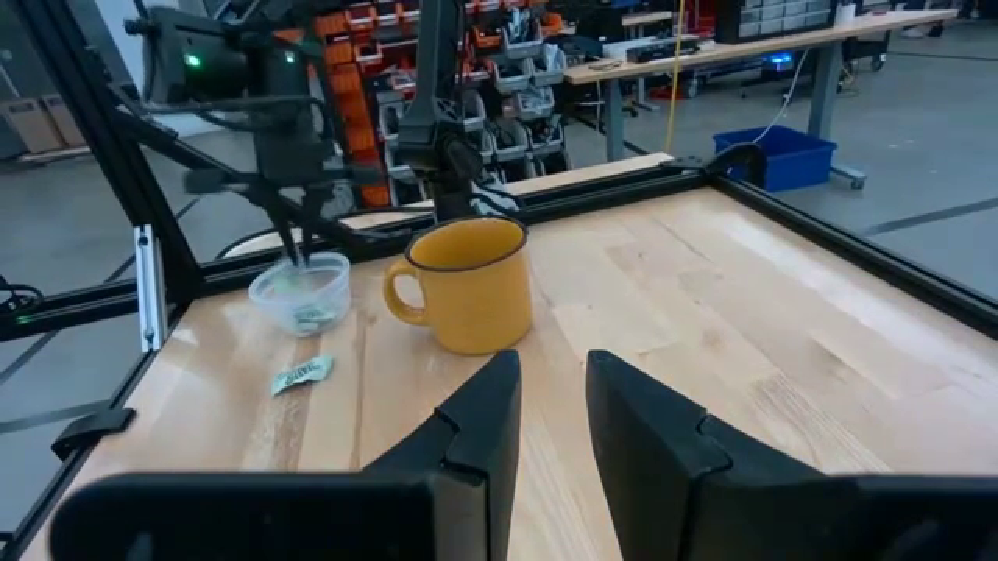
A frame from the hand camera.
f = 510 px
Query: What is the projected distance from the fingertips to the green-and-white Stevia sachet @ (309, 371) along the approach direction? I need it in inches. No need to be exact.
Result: Roughly 12 in
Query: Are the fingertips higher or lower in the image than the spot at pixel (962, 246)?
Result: Lower
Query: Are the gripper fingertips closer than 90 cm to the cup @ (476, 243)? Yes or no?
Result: Yes
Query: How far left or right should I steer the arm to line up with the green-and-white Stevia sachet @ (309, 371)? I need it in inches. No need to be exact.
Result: 8 in to the left
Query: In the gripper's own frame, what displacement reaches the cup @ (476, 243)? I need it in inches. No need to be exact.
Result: 1 in to the left, 3 in down, 15 in forward
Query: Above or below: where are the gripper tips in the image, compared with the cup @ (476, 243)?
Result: Below
